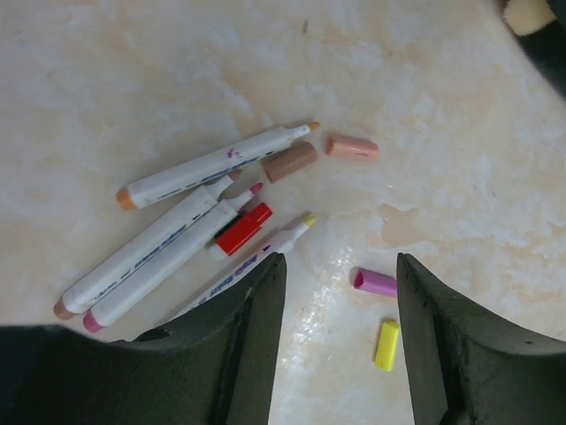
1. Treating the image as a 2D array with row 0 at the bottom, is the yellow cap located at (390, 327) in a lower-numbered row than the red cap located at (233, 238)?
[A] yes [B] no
A
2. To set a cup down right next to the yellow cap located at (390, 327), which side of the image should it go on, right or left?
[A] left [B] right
B
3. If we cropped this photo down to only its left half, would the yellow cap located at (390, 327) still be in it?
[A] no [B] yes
A
